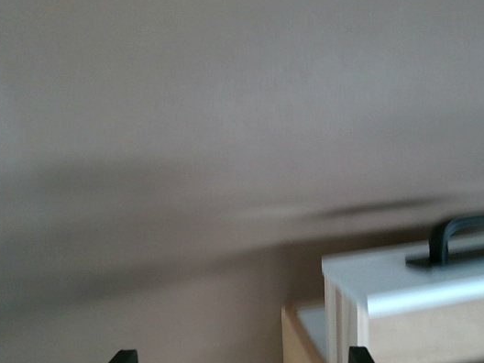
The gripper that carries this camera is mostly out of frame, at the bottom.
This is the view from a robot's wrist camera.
To get my fingers lined up with the handle, which way and how far do I move sideways? I need it in metres. Round it. Number only. Use signs: + is right. +0.14
What is the distance between the camera and the handle? I need it in metres. Round it. Number only. 0.26
The handle: does the gripper go up or down in its camera picture to point straight at it? up
